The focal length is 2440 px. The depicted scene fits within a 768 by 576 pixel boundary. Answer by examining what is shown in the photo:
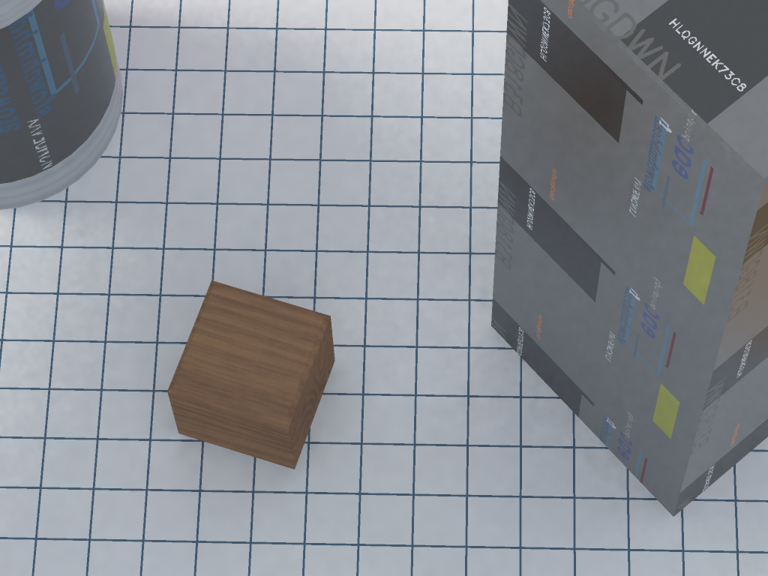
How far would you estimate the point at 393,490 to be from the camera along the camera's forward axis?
61.8 cm

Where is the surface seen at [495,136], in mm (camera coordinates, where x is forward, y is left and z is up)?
(659, -30, 41)

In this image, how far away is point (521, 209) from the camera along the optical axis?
55.9 centimetres

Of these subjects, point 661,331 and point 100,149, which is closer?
point 661,331

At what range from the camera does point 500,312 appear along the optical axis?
0.621 meters

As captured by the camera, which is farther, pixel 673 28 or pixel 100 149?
pixel 100 149

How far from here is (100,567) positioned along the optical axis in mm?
611

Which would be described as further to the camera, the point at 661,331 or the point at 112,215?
the point at 112,215

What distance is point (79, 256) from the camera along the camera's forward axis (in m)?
0.647

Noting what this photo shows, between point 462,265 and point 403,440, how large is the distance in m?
0.052

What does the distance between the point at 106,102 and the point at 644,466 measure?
6.75 inches

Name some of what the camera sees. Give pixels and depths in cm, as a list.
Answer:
- cube [252,374]: 59.8 cm

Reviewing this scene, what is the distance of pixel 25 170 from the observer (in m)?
0.636

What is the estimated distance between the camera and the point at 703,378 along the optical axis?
1.748 feet

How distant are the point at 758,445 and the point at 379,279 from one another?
0.108m

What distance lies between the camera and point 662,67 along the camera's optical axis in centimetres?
45.4

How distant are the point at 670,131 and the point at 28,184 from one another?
23.4cm

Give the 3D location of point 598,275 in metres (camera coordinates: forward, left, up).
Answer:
(0.546, -0.048, 0.003)
